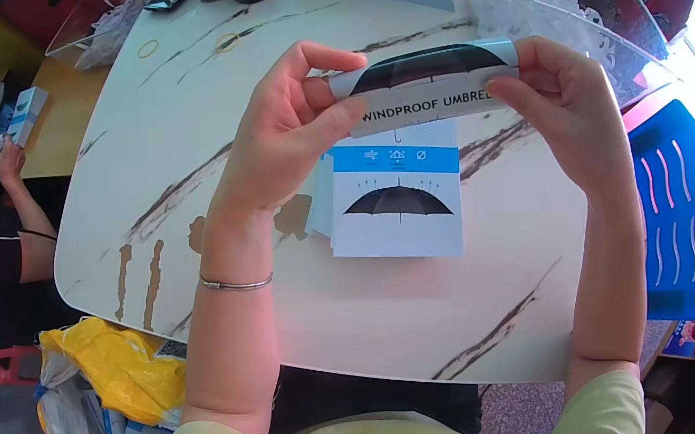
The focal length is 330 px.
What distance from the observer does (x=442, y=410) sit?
372 millimetres

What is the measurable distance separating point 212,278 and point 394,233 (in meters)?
0.159

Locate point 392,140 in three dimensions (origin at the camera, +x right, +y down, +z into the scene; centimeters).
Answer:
(4.5, -7.4, 30.8)

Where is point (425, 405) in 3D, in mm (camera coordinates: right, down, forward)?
(112, 244, 368)

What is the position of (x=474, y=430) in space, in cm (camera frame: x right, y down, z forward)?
(20.2, 30.7, 38.0)

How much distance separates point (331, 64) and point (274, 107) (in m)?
0.044

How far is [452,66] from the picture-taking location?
17.4 cm

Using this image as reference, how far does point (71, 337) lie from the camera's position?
24.1 centimetres

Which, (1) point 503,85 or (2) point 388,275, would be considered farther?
(2) point 388,275

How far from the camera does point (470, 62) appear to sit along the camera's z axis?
0.561 ft

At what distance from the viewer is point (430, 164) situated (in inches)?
11.89

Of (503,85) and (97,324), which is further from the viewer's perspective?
(97,324)

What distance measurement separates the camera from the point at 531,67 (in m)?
0.164

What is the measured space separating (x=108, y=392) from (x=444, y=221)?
14.30 inches

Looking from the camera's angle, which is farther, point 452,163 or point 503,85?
point 452,163

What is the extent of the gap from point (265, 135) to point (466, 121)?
250mm

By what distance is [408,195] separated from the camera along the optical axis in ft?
0.977

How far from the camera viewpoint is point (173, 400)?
0.837ft

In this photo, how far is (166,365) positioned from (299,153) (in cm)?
26.7

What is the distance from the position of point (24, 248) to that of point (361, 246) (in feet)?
1.952

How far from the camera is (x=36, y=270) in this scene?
38.3cm
